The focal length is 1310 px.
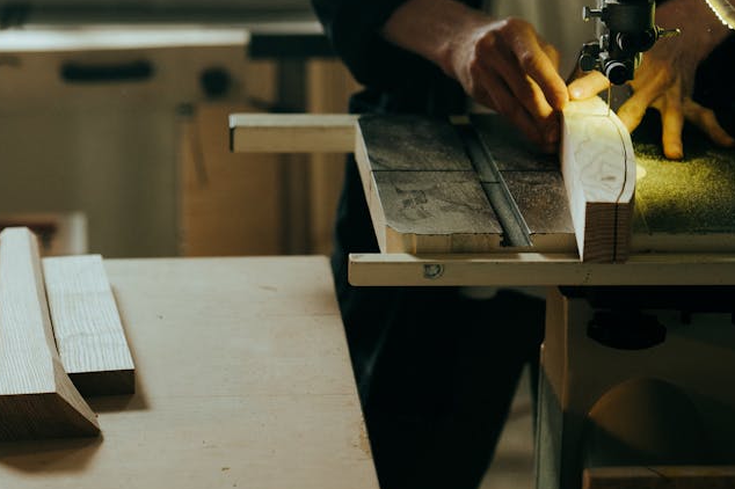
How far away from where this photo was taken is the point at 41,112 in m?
2.42

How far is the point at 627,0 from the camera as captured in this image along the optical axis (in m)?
1.08

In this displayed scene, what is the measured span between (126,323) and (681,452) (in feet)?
1.68

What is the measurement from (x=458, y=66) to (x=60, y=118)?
1.27 metres

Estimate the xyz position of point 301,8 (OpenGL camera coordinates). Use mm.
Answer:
(-138, 499, -2761)

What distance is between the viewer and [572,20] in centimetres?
164

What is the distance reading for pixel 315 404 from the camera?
109 cm

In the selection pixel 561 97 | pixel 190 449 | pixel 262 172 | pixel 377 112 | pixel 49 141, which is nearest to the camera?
pixel 190 449

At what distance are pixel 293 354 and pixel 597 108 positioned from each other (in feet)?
1.18

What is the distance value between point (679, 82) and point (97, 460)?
2.25 ft

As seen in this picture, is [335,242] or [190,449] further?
[335,242]

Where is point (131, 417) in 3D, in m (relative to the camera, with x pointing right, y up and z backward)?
(-0.19, -0.14, -1.06)

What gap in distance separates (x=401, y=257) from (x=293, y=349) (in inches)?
7.9

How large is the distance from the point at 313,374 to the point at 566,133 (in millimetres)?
306

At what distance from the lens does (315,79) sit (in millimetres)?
3266

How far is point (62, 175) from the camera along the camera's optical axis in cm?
249

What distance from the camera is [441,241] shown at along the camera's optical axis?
1.04m

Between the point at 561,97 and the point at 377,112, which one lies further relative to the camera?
the point at 377,112

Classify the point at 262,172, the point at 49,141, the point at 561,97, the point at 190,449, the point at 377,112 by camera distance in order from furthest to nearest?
the point at 262,172, the point at 49,141, the point at 377,112, the point at 561,97, the point at 190,449

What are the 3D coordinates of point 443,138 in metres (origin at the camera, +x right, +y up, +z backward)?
(0.08, 0.11, -1.32)

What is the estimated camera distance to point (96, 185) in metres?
2.53

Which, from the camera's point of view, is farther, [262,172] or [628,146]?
[262,172]

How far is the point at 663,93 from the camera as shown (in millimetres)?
1297
